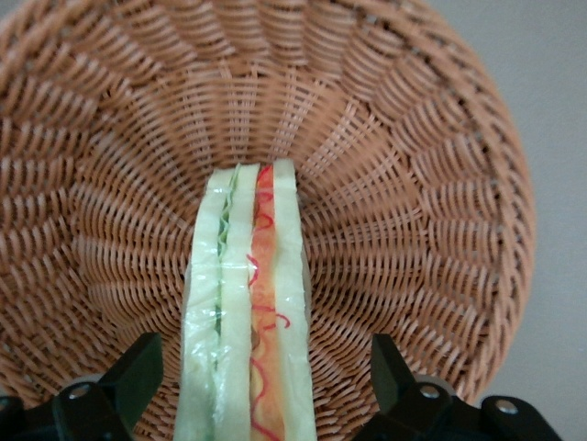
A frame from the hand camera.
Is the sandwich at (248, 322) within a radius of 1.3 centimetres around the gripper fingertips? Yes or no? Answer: no
